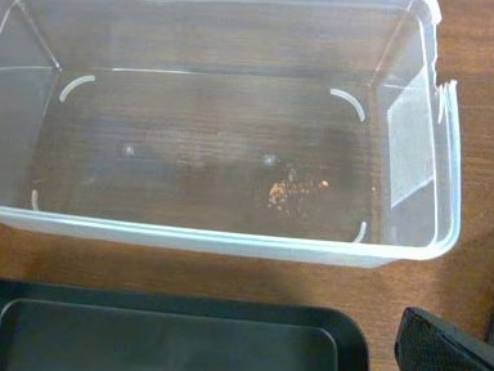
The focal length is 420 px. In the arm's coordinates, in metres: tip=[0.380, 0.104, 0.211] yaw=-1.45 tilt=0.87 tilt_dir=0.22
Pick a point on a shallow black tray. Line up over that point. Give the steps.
Shallow black tray: pixel (107, 352)
Where the gripper would land: (232, 354)
Offset right in the image: about -0.091 m
Offset up in the image: about 0.000 m
Image right, in the arm's axes = (cos(yaw), sin(yaw)) = (cos(-1.45), sin(-1.45)) = (0.121, -0.993)
Image up, in the arm's axes = (-sin(yaw), cos(yaw)) = (0.993, 0.121)
Move = offset right * image right + offset up * image up = -0.091 * (0.121, -0.993) + 0.000 * (0.993, 0.121) = (-0.011, 0.090) m
New position = tip + move = (0.380, 0.104) + (-0.011, 0.090) = (0.369, 0.194) m
Distance to move = sqrt((-0.011)^2 + 0.090^2) = 0.091 m
Already lined up (within 0.02 m)? 0.091 >= 0.02, so no
